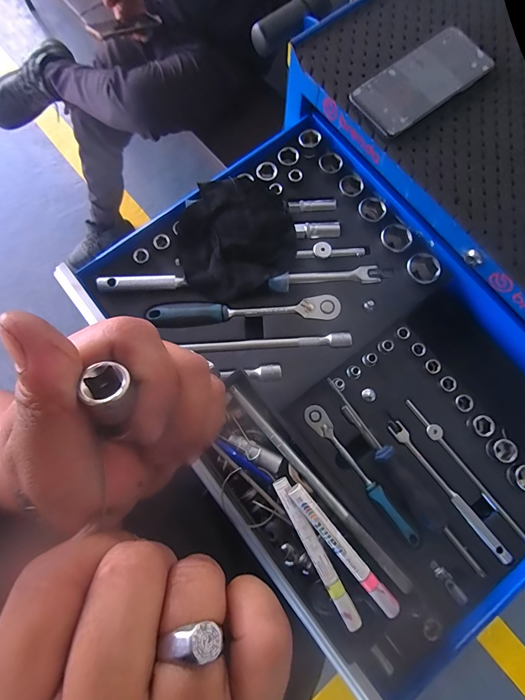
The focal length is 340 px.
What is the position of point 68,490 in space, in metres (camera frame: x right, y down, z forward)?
(-0.072, 0.052, 0.127)

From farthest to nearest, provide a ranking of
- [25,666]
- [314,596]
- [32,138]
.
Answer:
[32,138] > [314,596] > [25,666]

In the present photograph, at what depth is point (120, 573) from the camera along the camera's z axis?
0.104 m

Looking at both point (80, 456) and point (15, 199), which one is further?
point (15, 199)

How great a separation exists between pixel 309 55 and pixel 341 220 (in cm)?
19.0

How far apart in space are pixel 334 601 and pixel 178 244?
1.398 feet

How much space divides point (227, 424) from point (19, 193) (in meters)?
1.766

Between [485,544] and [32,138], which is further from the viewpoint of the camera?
[32,138]

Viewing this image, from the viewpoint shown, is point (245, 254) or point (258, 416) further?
point (245, 254)

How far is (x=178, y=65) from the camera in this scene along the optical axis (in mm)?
825

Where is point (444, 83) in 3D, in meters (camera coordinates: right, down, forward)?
(0.209, -0.305, 0.392)

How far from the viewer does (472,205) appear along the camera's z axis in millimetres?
368

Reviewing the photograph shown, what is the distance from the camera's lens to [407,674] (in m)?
0.351

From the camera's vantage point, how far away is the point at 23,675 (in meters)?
0.090

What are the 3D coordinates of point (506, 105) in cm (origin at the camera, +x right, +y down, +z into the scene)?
(28.2, -28.2, 39.6)

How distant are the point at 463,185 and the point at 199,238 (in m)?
0.311

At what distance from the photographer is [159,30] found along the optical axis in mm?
865

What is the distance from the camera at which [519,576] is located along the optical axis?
0.360m

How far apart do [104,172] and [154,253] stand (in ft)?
3.118

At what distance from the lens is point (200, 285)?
17.14 inches

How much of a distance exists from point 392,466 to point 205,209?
0.385m

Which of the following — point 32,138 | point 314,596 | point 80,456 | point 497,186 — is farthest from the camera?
point 32,138

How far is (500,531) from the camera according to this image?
1.261 ft
